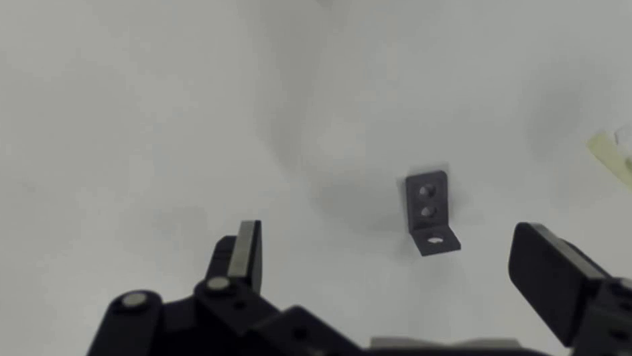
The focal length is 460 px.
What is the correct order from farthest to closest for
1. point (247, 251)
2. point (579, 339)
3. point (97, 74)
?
point (97, 74) > point (247, 251) > point (579, 339)

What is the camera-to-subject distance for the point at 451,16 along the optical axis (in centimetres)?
15.7

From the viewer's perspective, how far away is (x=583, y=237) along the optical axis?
0.656ft

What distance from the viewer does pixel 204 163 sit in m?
0.171

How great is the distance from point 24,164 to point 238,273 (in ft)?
0.338

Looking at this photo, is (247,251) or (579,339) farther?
(247,251)

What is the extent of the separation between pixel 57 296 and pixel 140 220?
53 millimetres

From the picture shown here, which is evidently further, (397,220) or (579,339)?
(397,220)

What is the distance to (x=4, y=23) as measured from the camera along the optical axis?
0.145 m

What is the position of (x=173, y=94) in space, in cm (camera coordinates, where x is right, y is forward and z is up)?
(-5.0, 15.9, 2.9)

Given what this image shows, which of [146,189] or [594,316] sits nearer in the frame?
[594,316]

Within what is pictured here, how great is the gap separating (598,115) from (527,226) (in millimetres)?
58

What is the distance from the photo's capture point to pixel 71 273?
0.607ft

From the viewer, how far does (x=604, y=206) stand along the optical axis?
194 millimetres

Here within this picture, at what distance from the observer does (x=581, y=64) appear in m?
0.168

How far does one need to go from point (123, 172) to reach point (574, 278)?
0.495 feet

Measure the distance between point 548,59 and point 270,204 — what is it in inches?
4.48

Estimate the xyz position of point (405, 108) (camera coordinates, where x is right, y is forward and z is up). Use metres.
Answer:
(0.032, 0.169, 0.025)

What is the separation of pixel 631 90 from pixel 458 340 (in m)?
0.126

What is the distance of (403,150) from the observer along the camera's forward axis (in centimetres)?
17.6

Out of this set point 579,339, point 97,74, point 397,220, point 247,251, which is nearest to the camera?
point 579,339

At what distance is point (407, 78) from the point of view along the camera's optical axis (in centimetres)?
16.5

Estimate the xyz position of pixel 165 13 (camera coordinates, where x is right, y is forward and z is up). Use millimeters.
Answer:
(-49, 148, 54)
